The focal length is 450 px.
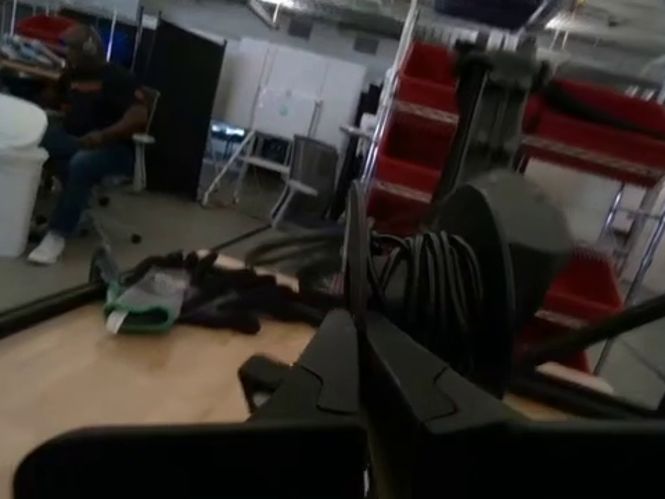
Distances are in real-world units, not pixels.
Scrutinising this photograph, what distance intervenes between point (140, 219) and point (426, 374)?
12.232 ft

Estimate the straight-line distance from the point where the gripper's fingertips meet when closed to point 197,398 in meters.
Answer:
0.345

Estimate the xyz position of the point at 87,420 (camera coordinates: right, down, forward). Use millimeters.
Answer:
(-190, 133, 342)

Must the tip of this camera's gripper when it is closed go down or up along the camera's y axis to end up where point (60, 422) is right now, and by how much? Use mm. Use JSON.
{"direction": "down", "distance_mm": 111}

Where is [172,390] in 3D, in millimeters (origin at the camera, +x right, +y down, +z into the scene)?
(-147, 129, 408)

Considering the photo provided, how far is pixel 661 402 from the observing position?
0.576 meters

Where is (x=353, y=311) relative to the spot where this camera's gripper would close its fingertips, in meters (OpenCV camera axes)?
(-0.004, -0.006, -0.008)

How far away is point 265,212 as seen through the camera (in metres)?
4.537

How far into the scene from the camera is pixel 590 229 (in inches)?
87.01

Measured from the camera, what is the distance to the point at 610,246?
6.861 ft

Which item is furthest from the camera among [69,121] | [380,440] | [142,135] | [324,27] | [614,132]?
[324,27]

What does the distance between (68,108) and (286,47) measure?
2.502m

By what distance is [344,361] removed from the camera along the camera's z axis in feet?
0.249

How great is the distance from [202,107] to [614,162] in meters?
3.472

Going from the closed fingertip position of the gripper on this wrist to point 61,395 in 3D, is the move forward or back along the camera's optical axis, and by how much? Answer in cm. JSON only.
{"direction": "forward", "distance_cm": 25.0}

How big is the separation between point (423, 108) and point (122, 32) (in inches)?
151.18

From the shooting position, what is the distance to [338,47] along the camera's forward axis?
180.76 inches

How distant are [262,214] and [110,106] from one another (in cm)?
199.3

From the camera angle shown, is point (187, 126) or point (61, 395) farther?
point (187, 126)

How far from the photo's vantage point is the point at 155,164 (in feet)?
12.566

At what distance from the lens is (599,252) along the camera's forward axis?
79.40 inches

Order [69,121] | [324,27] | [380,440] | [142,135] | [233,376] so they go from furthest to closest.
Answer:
[324,27]
[142,135]
[69,121]
[233,376]
[380,440]

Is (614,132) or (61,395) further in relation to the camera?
(614,132)

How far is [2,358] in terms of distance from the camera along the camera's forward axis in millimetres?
383

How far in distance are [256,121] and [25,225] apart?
8.809 feet

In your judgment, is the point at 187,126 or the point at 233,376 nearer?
the point at 233,376

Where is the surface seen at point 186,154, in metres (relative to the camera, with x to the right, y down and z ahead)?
(-1.338, -0.868, 4.082)
